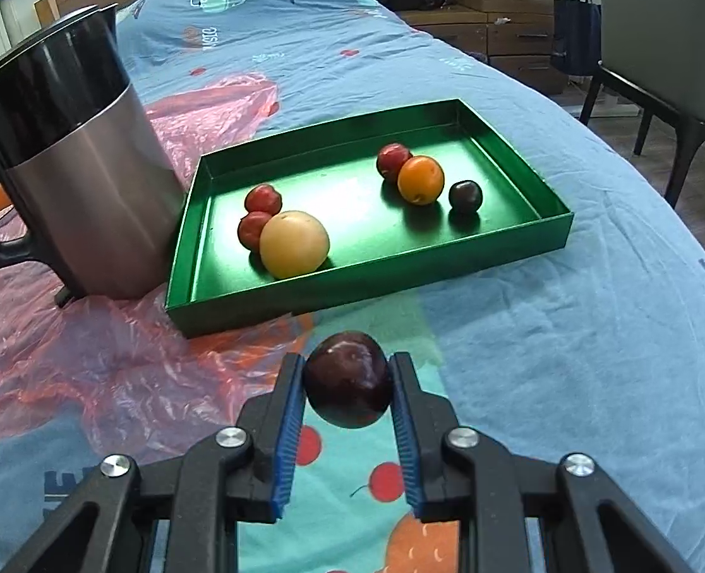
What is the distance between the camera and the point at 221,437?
78 mm

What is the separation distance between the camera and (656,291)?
0.21m

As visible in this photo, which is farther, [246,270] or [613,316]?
[246,270]

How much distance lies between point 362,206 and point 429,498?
282 mm

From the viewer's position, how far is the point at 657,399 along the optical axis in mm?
165

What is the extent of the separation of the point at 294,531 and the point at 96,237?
247mm

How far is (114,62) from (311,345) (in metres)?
0.25

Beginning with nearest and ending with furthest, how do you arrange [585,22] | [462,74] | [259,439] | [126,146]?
[259,439]
[126,146]
[462,74]
[585,22]

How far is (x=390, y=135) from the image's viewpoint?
401 mm

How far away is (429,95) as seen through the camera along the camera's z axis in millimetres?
466

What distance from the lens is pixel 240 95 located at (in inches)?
21.59

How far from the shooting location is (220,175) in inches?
15.69

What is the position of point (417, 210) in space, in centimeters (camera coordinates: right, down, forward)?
(5.4, -6.3, 31.4)

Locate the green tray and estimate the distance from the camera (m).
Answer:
(357, 192), 0.342 m

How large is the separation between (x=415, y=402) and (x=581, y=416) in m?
0.14

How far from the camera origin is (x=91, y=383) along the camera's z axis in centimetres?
22.9

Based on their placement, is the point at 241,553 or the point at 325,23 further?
the point at 325,23

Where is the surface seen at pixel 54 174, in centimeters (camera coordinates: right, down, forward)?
(-20.8, -7.5, 20.4)
